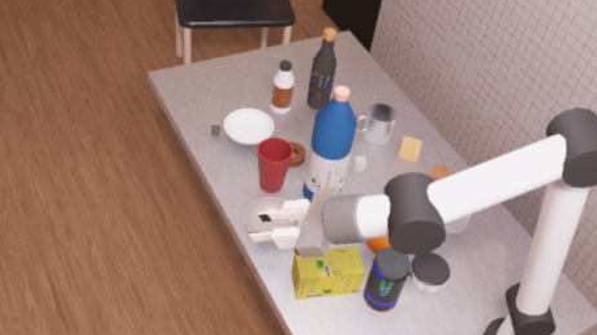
Seen from the camera, the bottle at (322, 72) lies further off than point (293, 243) by about 0.67 metres.
Comparing the box at (329, 274) with point (207, 166), the nearer to the camera is the box at (329, 274).
Relative to the camera, the bowl at (248, 125) sits at a depth of 1.61 metres.
The z-distance from the camera to point (262, 210) is 1.43 metres.
The vector from the bowl at (248, 125) to the box at (329, 274) has a length of 0.51 metres.
From point (207, 166) to the bottle at (322, 72) it is 0.36 metres.
